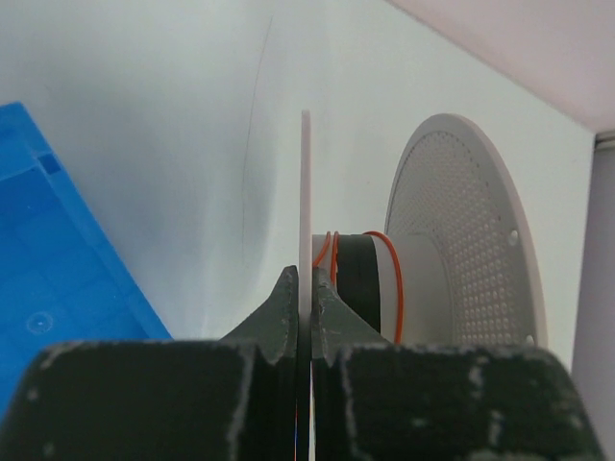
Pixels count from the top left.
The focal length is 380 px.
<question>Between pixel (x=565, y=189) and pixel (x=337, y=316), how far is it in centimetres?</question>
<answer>approx. 73.4 centimetres</answer>
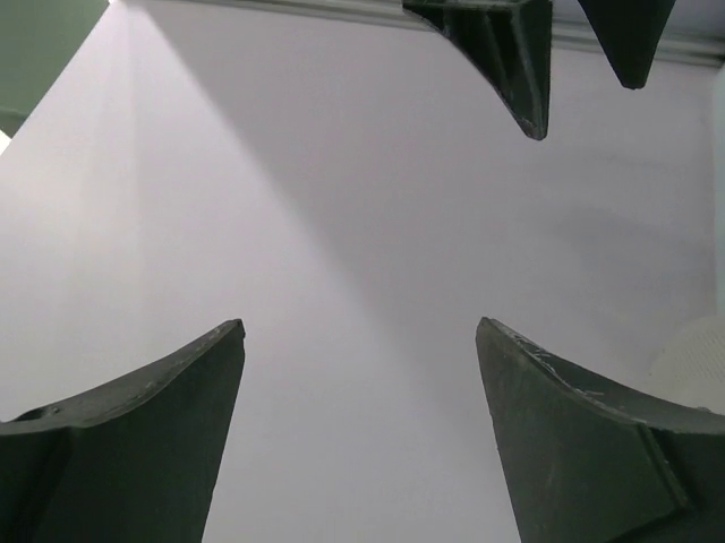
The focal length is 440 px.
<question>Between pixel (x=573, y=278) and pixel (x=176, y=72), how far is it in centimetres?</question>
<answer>approx. 64.3 centimetres</answer>
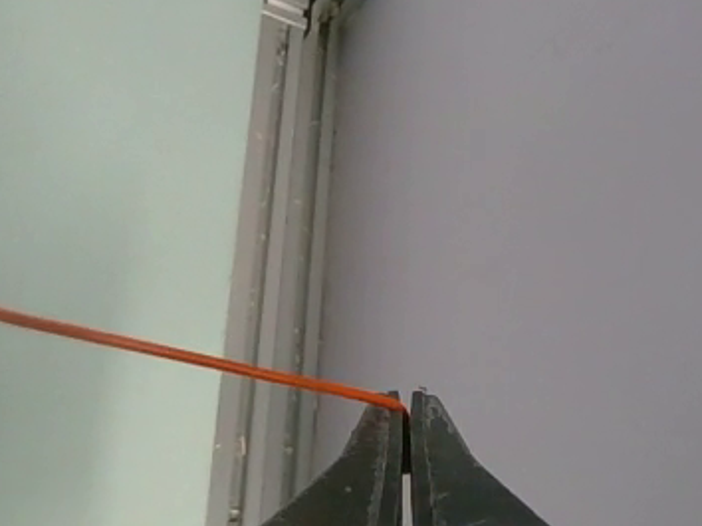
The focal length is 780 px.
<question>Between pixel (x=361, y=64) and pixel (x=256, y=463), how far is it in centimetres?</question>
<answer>approx. 29.8 centimetres</answer>
